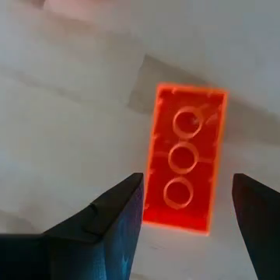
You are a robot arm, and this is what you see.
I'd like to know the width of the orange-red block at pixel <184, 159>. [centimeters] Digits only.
3.3
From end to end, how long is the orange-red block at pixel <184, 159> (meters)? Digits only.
0.066
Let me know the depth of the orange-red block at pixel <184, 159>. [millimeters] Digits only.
116
